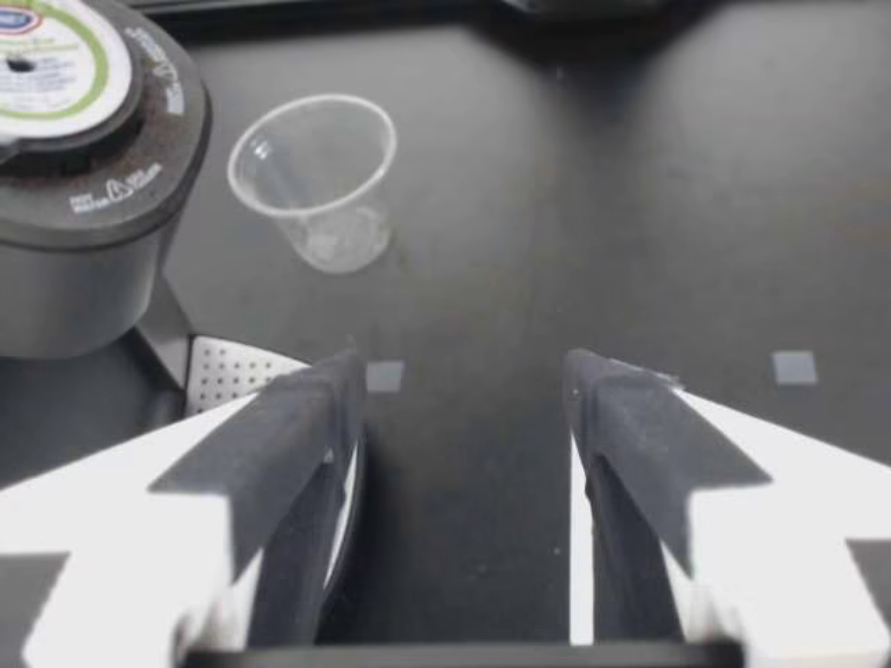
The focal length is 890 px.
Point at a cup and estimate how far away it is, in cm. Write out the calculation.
Pixel: (313, 174)
Edges: (267, 114), (390, 231)
Span in the image = sqrt((390 - 267)^2 + (231 - 114)^2) = 170 px
Physical span: about 9.4 cm
Depth = focal length * physical span / span in the image = 890 * 9.4 / 170 = 49.2 cm
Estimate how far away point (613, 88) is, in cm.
57.6
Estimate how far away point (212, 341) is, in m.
0.463
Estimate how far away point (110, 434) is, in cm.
39.5
